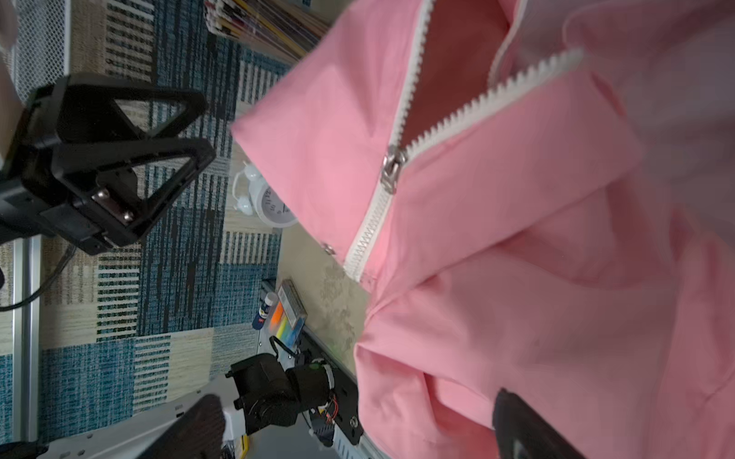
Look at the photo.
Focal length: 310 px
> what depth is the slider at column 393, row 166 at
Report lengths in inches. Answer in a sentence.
In camera coordinates, the slider at column 393, row 166 has a depth of 6.2 inches.
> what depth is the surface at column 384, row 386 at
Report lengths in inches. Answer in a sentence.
In camera coordinates, the surface at column 384, row 386 has a depth of 6.2 inches.
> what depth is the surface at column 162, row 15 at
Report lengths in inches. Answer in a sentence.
In camera coordinates, the surface at column 162, row 15 has a depth of 20.6 inches.
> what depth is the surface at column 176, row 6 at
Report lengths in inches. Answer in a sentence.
In camera coordinates, the surface at column 176, row 6 has a depth of 21.0 inches.
